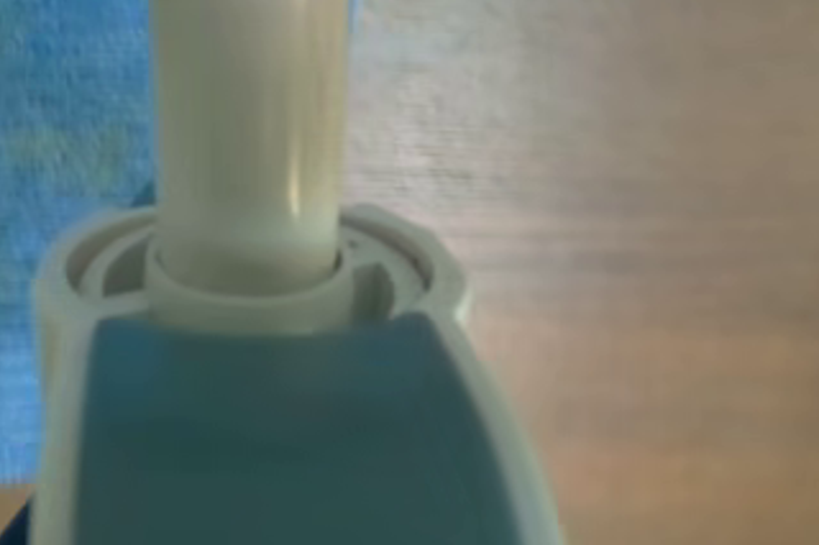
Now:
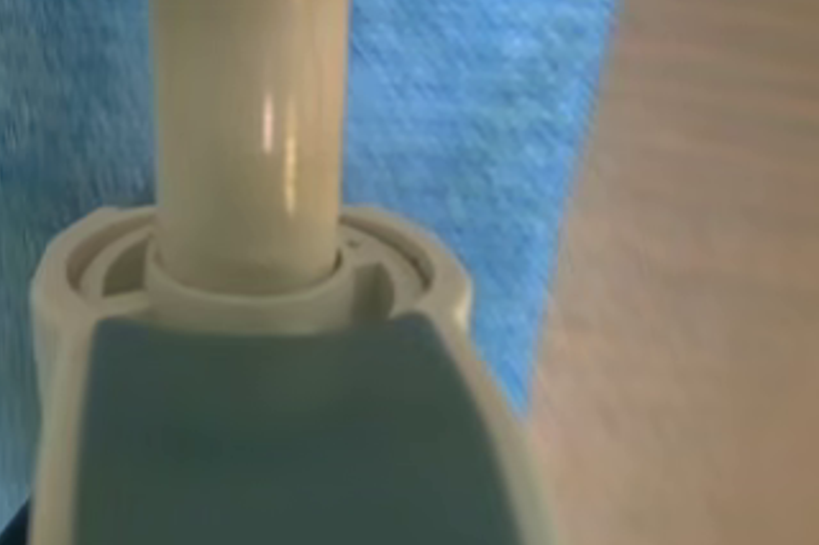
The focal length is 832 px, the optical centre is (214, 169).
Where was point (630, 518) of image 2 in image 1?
[452, 36]
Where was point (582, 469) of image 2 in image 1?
out of view
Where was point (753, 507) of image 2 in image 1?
[550, 26]
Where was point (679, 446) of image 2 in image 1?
out of view
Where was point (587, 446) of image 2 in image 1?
out of view
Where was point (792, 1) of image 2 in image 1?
out of view
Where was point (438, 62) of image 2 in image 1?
out of view
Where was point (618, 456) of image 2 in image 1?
out of view
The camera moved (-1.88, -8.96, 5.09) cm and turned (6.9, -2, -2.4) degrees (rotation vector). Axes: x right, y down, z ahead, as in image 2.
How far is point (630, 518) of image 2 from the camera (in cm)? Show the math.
Match in image 1: (452, 36)
Lens distortion: small
With the camera's turn undone = (452, 36) rotated by (-6.9, 2, 2.4) degrees = (484, 147)
Disparity in y = 147 - 518 = -371 px
Pixels from centre = 147 - 169 = -22 px
Depth = (focal length × move down - pixels from centre × move ahead) / disparity = (832 × (-8.96) - (-22) × 5.09) / (-371) = (-7454.72 - (-111.98)) / (-371) = -7342.74 / (-371) = 19.8 cm
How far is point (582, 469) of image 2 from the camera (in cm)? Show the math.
Match in image 1: out of view, so can't triangulate
Depth ≈ 19.4 cm
